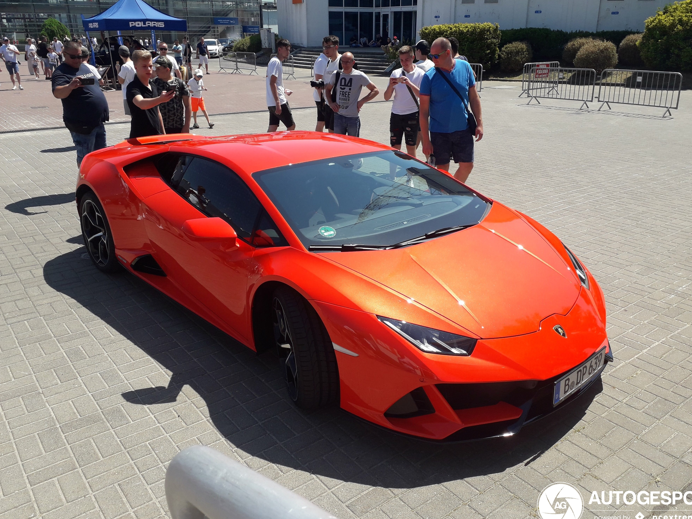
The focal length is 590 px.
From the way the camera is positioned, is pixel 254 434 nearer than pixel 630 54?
Yes

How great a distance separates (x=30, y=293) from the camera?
506 cm

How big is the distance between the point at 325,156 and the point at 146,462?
227cm

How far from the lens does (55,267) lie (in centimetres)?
562

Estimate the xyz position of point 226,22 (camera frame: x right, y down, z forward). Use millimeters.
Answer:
(-11868, -23635, 58522)

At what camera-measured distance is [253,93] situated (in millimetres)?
21748

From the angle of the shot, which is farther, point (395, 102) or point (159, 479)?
point (395, 102)

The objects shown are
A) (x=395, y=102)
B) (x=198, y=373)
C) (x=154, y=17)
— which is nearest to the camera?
(x=198, y=373)

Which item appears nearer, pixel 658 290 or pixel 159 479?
pixel 159 479

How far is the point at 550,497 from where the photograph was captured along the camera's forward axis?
8.97ft

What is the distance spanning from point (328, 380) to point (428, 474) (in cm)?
70

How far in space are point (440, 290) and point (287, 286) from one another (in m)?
0.87

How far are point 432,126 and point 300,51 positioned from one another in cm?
3417

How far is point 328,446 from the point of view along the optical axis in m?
3.13

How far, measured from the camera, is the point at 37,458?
10.1ft

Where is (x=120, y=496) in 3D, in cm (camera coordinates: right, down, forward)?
(-107, 112, 280)

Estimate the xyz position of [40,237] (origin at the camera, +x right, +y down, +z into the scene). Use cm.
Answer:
(-335, -24, 645)

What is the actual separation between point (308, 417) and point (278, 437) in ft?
0.80

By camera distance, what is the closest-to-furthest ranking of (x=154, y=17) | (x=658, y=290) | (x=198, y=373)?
1. (x=198, y=373)
2. (x=658, y=290)
3. (x=154, y=17)

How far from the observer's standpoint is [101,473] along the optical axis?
2951mm

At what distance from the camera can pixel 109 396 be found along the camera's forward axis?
3601 millimetres

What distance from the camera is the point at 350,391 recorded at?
3.04 m

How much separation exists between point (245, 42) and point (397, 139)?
39023mm
